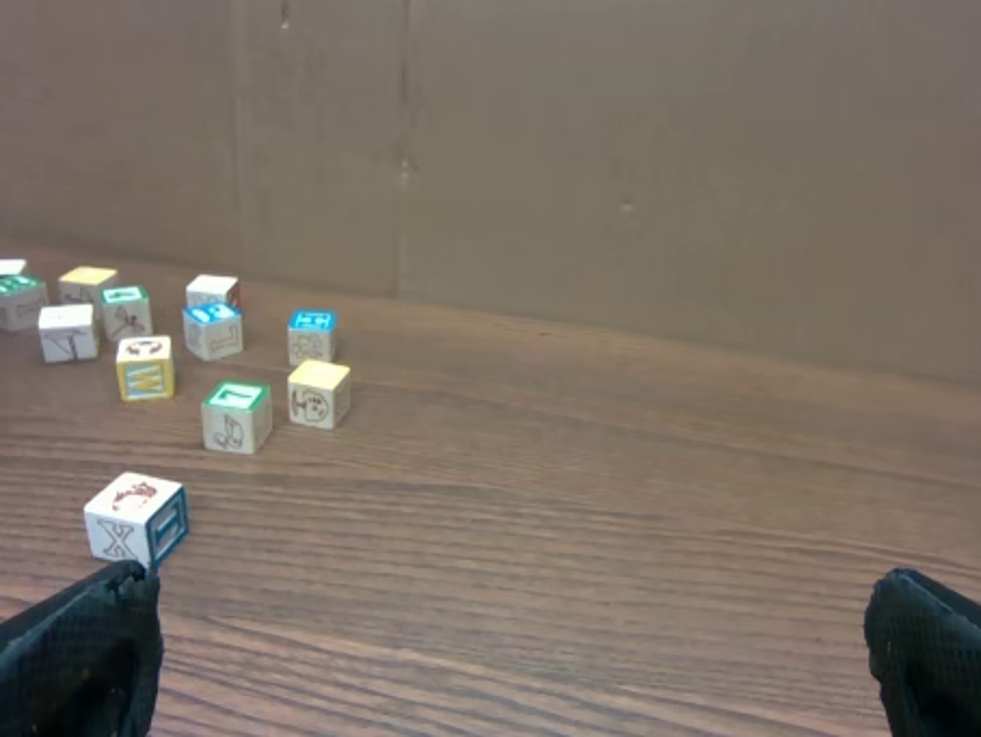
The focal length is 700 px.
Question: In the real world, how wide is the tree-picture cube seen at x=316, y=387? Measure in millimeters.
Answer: 37

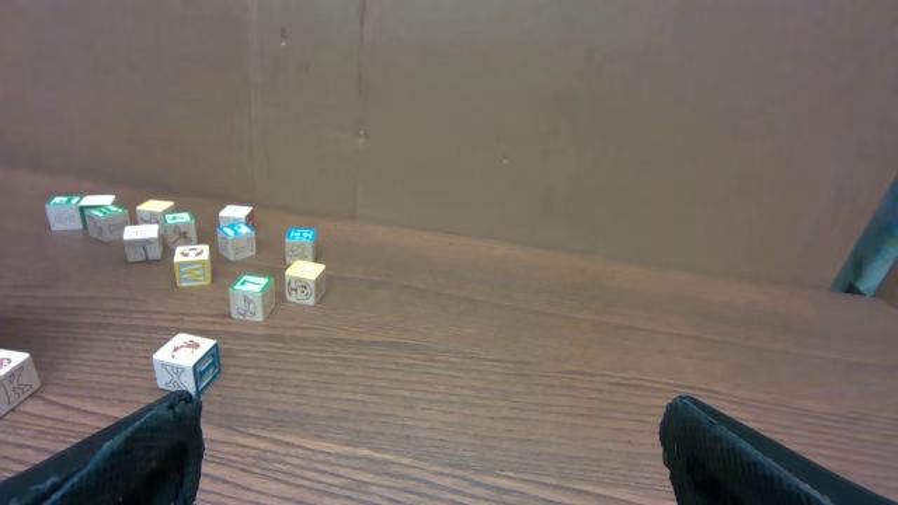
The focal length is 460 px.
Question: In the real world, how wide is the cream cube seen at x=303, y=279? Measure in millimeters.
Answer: 37

